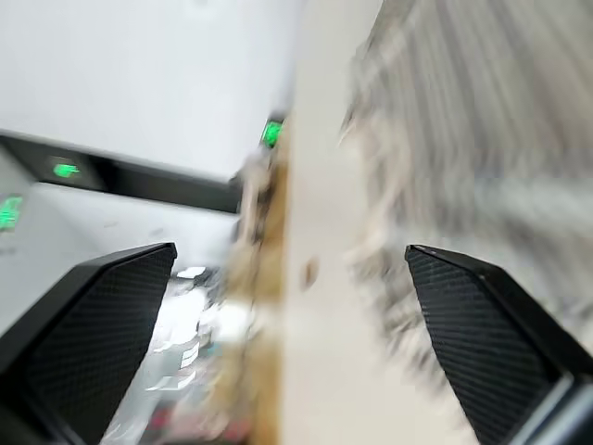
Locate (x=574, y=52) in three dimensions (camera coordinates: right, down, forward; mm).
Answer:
(134, -90, 132)

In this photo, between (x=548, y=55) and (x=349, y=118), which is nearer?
(x=548, y=55)

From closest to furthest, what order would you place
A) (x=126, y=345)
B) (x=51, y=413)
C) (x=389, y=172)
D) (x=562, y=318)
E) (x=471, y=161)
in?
(x=51, y=413) → (x=126, y=345) → (x=562, y=318) → (x=471, y=161) → (x=389, y=172)

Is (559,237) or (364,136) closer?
(559,237)

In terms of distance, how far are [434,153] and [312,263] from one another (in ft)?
0.75

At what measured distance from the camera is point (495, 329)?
0.06 metres

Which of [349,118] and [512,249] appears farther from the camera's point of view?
[349,118]

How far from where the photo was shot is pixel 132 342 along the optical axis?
0.241 ft

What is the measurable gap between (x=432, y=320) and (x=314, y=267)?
1.010 feet

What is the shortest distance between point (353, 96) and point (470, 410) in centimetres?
35.6

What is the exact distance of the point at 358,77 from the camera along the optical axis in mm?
349

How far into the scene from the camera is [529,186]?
14.4 cm

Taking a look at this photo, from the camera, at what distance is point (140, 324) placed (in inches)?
3.02

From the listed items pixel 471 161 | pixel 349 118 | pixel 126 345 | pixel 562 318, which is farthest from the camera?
pixel 349 118

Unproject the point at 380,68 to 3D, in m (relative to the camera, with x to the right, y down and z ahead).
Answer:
(0.087, -0.177, 0.295)

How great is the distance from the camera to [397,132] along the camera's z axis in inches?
9.86

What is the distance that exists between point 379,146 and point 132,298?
10.13 inches

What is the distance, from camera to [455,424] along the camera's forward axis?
6.18 inches

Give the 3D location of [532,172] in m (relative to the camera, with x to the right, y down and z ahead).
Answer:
(0.120, -0.033, 0.143)

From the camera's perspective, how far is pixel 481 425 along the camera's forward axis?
0.210ft

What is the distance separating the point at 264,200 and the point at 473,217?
62.7cm

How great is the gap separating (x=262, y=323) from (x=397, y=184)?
1.760 ft

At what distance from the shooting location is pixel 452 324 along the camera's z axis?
7.4 centimetres
